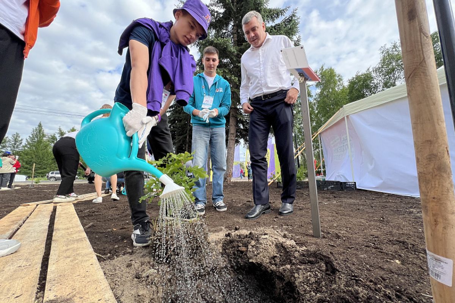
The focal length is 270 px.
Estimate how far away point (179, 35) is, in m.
1.515
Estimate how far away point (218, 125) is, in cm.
257.1
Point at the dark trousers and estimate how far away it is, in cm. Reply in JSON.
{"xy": [282, 143], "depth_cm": 212.5}
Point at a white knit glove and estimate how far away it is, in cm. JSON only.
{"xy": [138, 122], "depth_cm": 123.6}
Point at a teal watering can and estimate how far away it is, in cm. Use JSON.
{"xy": [114, 147], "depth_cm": 118.2}
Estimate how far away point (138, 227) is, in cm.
148.9
